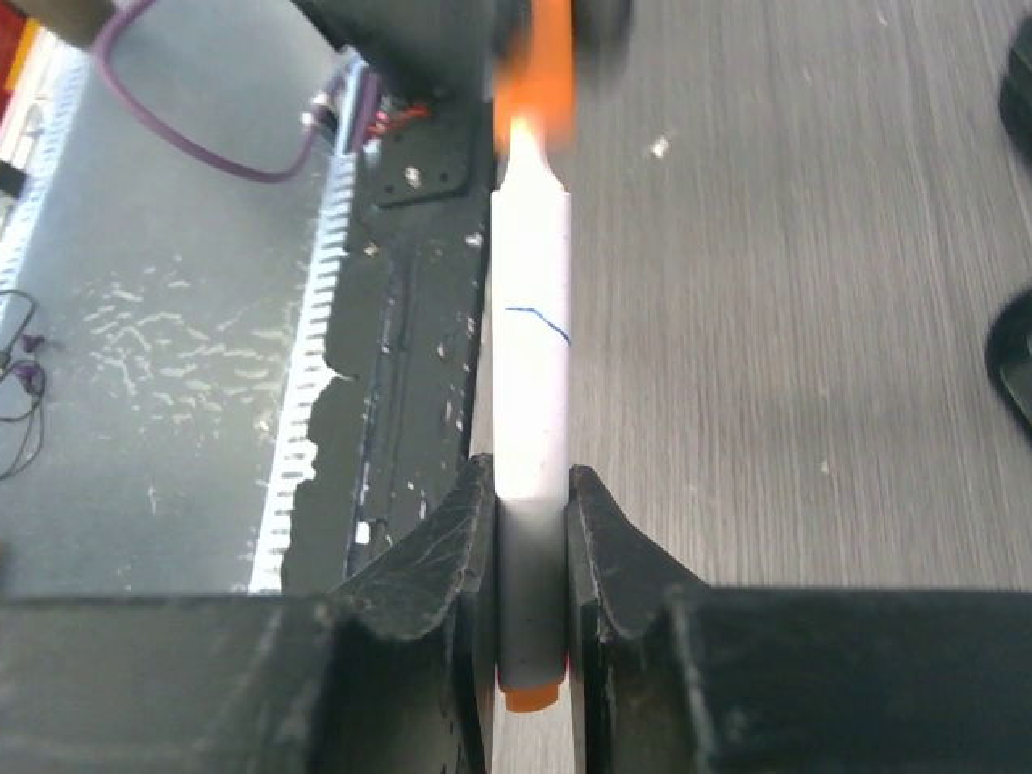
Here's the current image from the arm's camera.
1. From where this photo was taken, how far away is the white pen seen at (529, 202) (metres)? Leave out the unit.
0.100
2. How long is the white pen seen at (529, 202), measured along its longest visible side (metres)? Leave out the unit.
0.092
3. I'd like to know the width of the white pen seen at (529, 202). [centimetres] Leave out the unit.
1.2
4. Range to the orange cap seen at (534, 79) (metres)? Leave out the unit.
0.096
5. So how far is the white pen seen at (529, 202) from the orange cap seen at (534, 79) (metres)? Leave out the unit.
0.016
